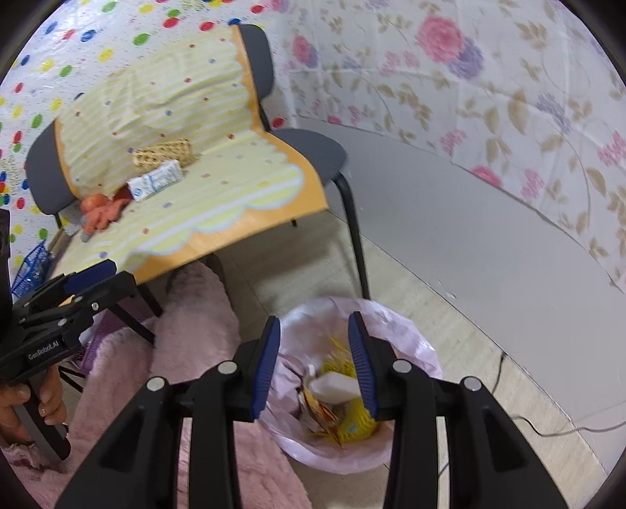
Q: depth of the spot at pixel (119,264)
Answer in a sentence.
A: The distance from the camera to the spot at pixel (119,264) comes out to 26.5 centimeters.
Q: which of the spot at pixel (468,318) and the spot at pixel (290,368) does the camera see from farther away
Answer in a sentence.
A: Between the spot at pixel (468,318) and the spot at pixel (290,368), the more distant from the lens is the spot at pixel (468,318).
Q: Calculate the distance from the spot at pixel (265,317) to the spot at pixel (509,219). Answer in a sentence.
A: The spot at pixel (509,219) lies at a distance from the spot at pixel (265,317) of about 69.2 centimeters.
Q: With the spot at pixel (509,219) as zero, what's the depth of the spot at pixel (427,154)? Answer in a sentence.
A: Along the optical axis, the spot at pixel (427,154) is offset behind the spot at pixel (509,219) by 10.7 centimeters.
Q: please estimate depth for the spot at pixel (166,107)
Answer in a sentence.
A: The depth at the spot at pixel (166,107) is 41.9 centimeters.
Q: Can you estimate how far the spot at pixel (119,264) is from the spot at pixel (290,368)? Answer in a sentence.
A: Going straight from the spot at pixel (290,368) to the spot at pixel (119,264) covers 32.6 centimeters.
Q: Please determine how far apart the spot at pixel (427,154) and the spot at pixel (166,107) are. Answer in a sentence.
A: The real-world distance between the spot at pixel (427,154) and the spot at pixel (166,107) is approximately 63.8 centimeters.
